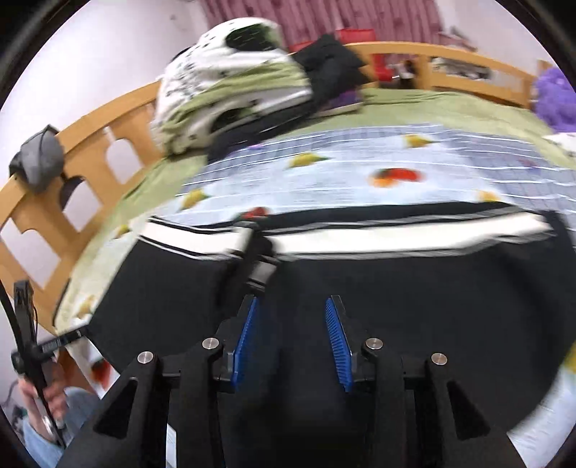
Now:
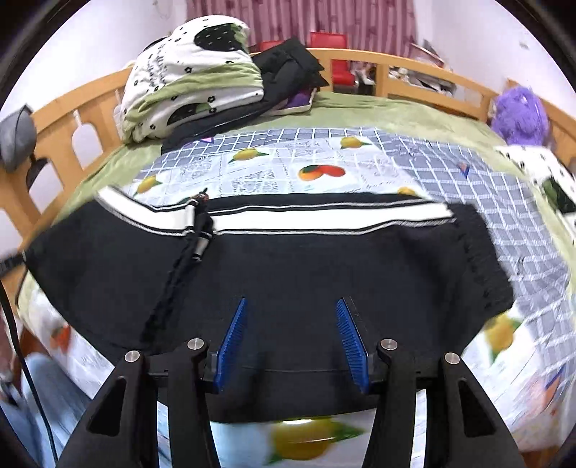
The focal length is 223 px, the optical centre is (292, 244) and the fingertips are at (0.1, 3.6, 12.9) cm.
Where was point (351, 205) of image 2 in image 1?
[444, 217]
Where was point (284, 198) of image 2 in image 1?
[366, 212]
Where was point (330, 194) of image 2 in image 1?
[416, 206]
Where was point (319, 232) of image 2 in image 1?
[417, 254]
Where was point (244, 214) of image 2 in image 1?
[318, 232]
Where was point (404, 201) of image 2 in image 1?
[499, 211]
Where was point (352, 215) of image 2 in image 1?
[448, 230]
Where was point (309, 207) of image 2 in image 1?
[399, 222]
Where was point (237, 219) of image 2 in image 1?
[310, 240]
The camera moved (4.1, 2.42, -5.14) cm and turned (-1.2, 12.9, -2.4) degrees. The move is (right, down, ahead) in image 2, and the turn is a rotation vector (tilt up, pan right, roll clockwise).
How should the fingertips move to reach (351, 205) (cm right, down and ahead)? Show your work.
In image 1: (444, 217)
Lens distortion: too large to triangulate
Estimated depth ~ 29.0 cm
Right of the camera ~ 8.0 cm
Down from the camera ~ -5.4 cm
Offset = (right, down, depth) - fingertips = (8.0, -5.4, 29.0) - (0.1, 3.6, 12.9) = (7.9, -9.0, 16.1) cm
Between the fingers? no
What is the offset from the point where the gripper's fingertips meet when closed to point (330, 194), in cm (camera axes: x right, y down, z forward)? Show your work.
In image 1: (416, 206)
Lens distortion: too large to triangulate
Estimated depth ~ 30.6 cm
Right of the camera ~ 5.3 cm
Down from the camera ~ -7.1 cm
Offset = (right, down, depth) - fingertips = (5.3, -7.1, 30.6) - (0.1, 3.6, 12.9) = (5.2, -10.7, 17.7) cm
Between the fingers? no
